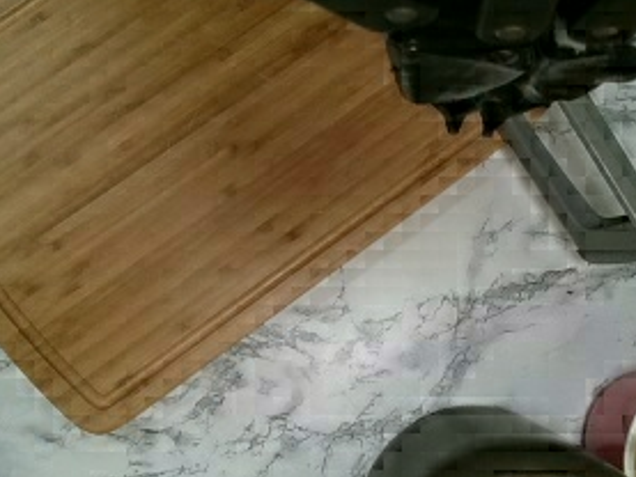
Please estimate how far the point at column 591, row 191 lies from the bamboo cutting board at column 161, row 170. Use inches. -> 12.1
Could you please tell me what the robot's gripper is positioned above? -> The gripper is above the edge of a wooden cutting board.
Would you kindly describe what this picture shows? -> A black gripper reaches in from the top over a wooden board on a marble-patterned surface, with parts of a dark rounded object, a reddish object and a grey frame-like object at the edges.
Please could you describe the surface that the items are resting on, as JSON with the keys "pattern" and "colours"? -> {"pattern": "marble", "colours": ["white", "grey"]}
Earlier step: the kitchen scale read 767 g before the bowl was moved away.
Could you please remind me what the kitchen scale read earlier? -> It read 767 g.
